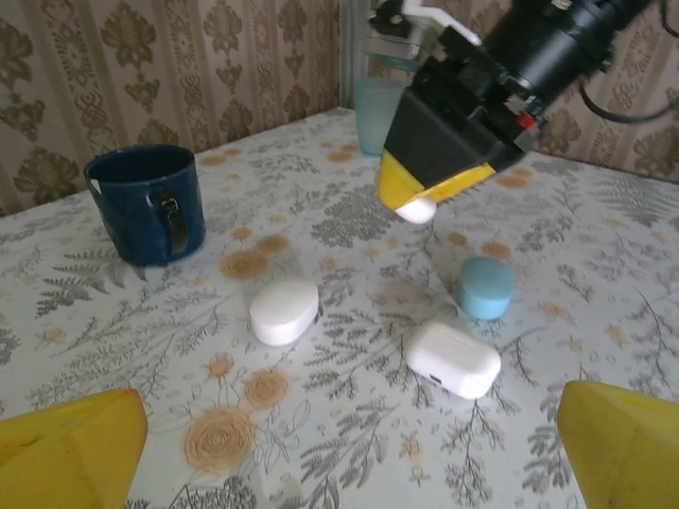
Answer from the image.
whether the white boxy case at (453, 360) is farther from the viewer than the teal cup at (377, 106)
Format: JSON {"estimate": false}
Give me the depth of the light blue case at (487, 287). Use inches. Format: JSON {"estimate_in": 12.5}
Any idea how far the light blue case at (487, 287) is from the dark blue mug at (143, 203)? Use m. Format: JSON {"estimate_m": 0.280}
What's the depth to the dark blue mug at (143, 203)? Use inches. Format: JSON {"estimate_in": 13.0}
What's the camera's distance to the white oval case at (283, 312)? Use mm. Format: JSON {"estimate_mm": 291}
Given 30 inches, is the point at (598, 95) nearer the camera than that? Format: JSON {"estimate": true}
